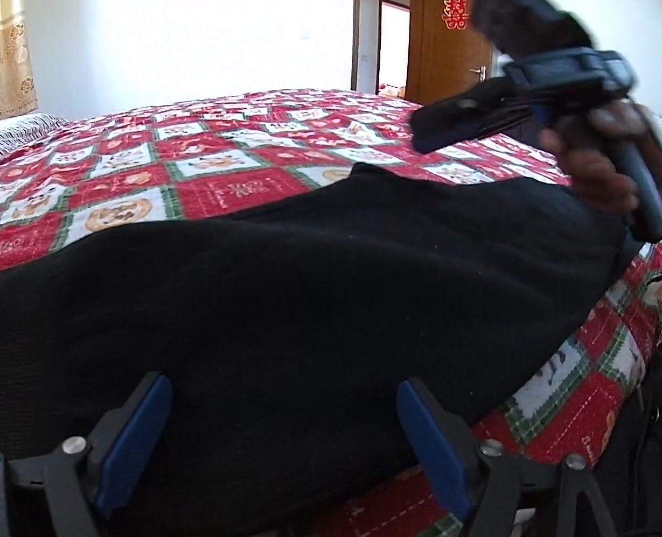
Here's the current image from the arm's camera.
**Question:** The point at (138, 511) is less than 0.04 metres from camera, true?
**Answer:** No

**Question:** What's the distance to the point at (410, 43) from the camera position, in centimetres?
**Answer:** 267.9 centimetres

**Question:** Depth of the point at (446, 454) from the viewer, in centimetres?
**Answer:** 7.2 centimetres

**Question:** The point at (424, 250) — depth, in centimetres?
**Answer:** 17.5 centimetres

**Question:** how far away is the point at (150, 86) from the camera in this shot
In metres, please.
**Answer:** 1.740 metres

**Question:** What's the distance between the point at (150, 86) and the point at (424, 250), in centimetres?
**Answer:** 235.0 centimetres

